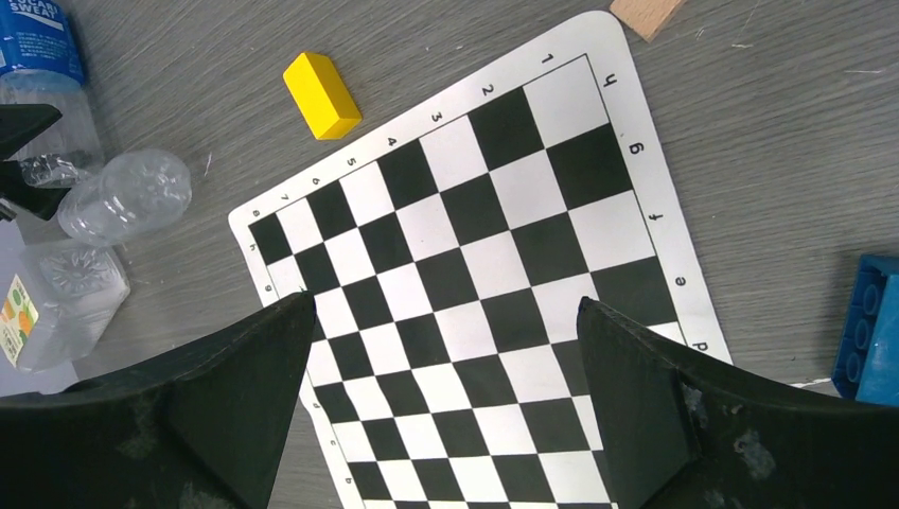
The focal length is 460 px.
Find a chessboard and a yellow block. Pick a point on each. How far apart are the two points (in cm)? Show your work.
Chessboard: at (491, 211), depth ≈ 28.1 cm
Yellow block: at (316, 87), depth ≈ 29.2 cm
Gap across the image ≈ 13.7 cm
Depth gap = 29.2 − 28.1 = 1.1 cm
Distance = √(gap across the image² + depth gap²) = √(13.7² + 1.1²) = 13.7 cm
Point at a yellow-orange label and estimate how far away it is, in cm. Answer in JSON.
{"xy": [20, 312], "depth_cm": 45.7}
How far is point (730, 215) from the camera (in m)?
0.22
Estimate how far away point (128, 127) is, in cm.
43.9
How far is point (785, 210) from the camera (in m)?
0.21
